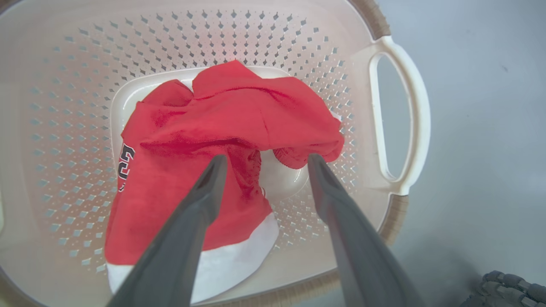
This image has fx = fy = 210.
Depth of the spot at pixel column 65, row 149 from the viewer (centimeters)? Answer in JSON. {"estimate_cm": 18.9}
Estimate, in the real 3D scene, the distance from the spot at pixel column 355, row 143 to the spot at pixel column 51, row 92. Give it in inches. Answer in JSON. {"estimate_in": 11.1}
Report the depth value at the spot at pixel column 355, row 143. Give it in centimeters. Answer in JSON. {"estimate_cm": 20.7}
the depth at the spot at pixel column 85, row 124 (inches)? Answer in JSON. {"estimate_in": 8.4}
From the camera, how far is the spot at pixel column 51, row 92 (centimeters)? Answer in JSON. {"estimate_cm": 17.4}
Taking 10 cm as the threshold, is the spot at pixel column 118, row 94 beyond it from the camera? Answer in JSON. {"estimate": true}
